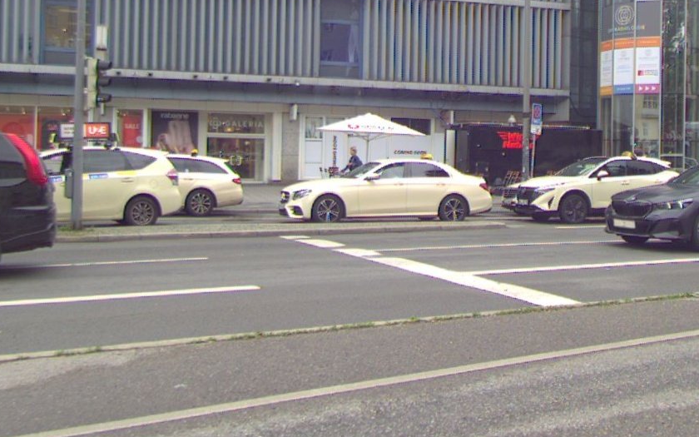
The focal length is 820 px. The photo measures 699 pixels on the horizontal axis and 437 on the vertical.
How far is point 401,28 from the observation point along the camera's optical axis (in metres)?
36.7

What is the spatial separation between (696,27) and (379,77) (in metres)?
13.7

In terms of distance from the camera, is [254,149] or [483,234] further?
[254,149]

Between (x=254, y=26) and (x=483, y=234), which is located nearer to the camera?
(x=483, y=234)

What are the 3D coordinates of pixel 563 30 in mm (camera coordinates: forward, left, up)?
(37870, -10236, 8575)

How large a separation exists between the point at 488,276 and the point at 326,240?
424cm

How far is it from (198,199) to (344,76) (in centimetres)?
1641

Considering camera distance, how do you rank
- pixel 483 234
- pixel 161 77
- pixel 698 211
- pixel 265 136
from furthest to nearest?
pixel 265 136 → pixel 161 77 → pixel 483 234 → pixel 698 211

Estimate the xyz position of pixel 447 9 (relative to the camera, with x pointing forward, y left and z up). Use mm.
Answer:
(37182, -4558, 9307)

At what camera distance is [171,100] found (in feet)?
117

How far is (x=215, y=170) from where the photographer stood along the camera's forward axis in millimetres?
20557

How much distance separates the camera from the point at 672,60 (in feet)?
111

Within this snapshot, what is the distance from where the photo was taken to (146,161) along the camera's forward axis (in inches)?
653

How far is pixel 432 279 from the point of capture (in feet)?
31.1

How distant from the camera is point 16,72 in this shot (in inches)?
1304

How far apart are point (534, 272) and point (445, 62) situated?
28555 mm

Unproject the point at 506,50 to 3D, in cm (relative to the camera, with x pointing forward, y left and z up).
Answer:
(3793, -746, 763)

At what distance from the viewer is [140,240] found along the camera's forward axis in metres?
13.2

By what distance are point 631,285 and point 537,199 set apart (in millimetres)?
10692

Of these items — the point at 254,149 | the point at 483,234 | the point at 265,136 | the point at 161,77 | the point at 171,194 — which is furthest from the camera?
the point at 254,149

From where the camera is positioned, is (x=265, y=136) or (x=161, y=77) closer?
(x=161, y=77)

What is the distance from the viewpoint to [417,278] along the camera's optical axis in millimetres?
9431

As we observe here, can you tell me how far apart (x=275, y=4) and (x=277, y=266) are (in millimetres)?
26891
